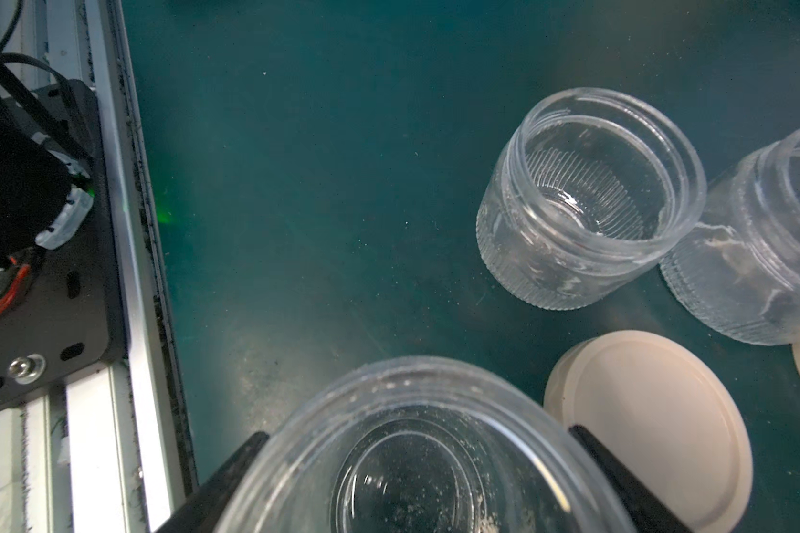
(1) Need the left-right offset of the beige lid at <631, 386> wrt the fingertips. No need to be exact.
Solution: right by 10cm
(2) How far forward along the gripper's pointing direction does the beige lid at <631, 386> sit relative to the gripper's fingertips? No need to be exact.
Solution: 5cm
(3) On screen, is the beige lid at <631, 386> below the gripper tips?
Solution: no
